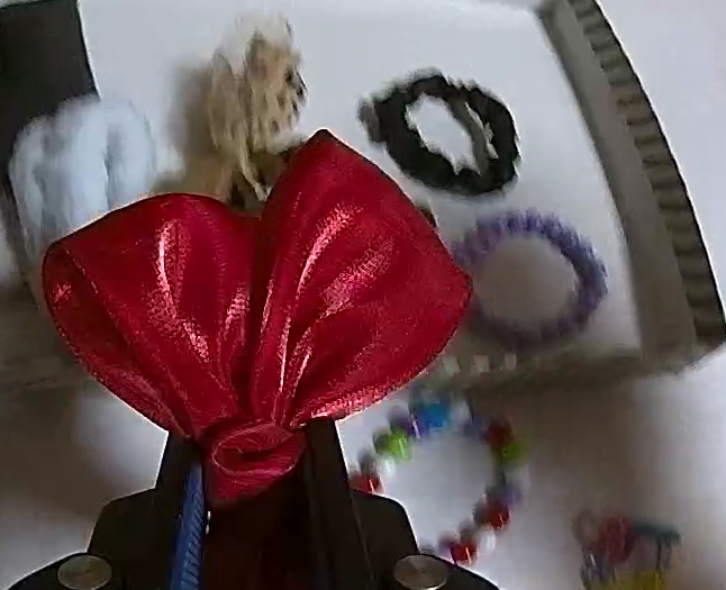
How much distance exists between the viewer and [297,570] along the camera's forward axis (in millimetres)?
111

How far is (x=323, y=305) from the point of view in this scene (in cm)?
11.9

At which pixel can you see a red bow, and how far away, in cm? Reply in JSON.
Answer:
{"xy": [256, 297], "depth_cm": 11.4}

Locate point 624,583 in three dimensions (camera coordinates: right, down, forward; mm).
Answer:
(104, 111, 238)

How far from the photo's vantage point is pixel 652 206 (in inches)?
11.88

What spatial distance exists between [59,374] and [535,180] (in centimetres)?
22.1

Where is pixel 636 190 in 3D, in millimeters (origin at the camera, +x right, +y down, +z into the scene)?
(133, -48, 312)

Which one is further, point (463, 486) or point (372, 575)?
point (463, 486)

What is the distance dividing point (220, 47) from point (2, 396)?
185 mm

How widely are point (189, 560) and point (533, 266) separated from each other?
226 mm

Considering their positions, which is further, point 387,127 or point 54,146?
point 387,127

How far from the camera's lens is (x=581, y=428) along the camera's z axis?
0.862 feet

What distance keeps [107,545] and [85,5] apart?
288 mm

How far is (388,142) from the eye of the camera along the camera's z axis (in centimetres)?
29.5

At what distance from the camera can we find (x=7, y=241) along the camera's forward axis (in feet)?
0.772

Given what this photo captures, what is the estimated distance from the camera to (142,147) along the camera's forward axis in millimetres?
209

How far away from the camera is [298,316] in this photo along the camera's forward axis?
11.7 centimetres
